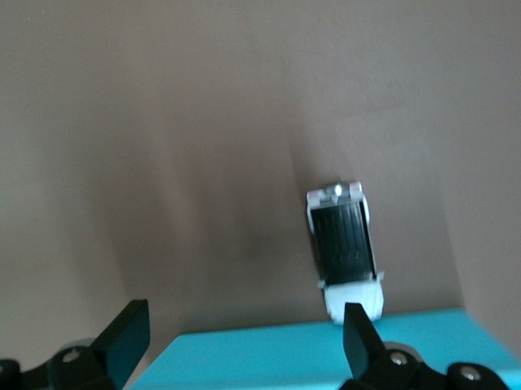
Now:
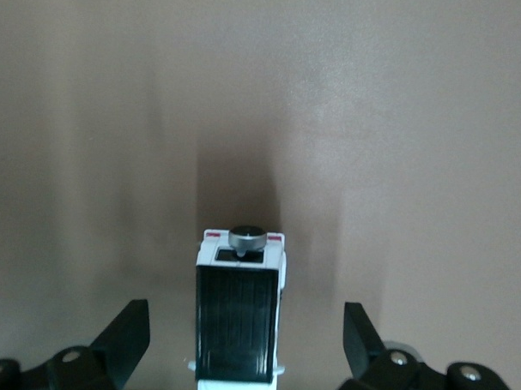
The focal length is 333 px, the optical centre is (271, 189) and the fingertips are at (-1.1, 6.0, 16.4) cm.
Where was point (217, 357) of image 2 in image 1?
[336, 269]
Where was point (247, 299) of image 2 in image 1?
[347, 225]
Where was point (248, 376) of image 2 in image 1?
[360, 273]
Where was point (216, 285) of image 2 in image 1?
[325, 221]
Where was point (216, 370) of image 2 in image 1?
[337, 277]
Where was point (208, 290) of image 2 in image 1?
[320, 225]
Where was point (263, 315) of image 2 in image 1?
[360, 232]
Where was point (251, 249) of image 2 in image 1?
[341, 195]
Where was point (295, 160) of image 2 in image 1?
[355, 134]
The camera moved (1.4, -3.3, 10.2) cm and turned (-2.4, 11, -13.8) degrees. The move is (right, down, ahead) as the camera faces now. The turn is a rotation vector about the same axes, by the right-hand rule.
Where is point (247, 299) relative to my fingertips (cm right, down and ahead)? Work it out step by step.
Same point in image 1: (347, 225)
Lens distortion: small
Without the rotation = (347, 225) rotated by (2.4, -11, 13.8) degrees = (273, 219)
Shift in y = 219 - 299 = -80 px
Pixels from centre = 219 - 189 = 30 px
Depth = (focal length * move down - pixels from centre * move ahead) / shift = (333 * (-3.3) - 30 * 10.2) / (-80) = (-1098.9 - 306) / (-80) = -1404.9 / (-80) = 17.6 cm
Right of the camera = (x - centre x) * depth / focal length = (247 - 271) * 17.6 / 333 = -1.3 cm
Down from the camera = (y - centre y) * depth / focal length = (299 - 189) * 17.6 / 333 = 5.8 cm
Offset = (right, down, depth) - fingertips = (-1.3, 5.8, 17.6) - (-1.1, 6.0, 16.4) = (-0.2, -0.2, 1.2) cm
Between the fingers? maybe
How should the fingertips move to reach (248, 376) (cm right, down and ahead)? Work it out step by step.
Same point in image 1: (360, 273)
Lens distortion: small
Without the rotation = (360, 273) rotated by (2.4, -11, 13.8) degrees = (274, 267)
Shift in y = 267 - 376 = -109 px
Pixels from centre = 267 - 189 = 78 px
Depth = (focal length * move down - pixels from centre * move ahead) / shift = (333 * (-3.3) - 78 * 10.2) / (-109) = (-1098.9 - 795.6) / (-109) = -1894.5 / (-109) = 17.4 cm
Right of the camera = (x - centre x) * depth / focal length = (248 - 271) * 17.4 / 333 = -1.2 cm
Down from the camera = (y - centre y) * depth / focal length = (376 - 189) * 17.4 / 333 = 9.8 cm
Offset = (right, down, depth) - fingertips = (-1.2, 9.8, 17.4) - (-1.1, 6.0, 16.4) = (-0.1, 3.8, 1.0) cm
Between the fingers? no
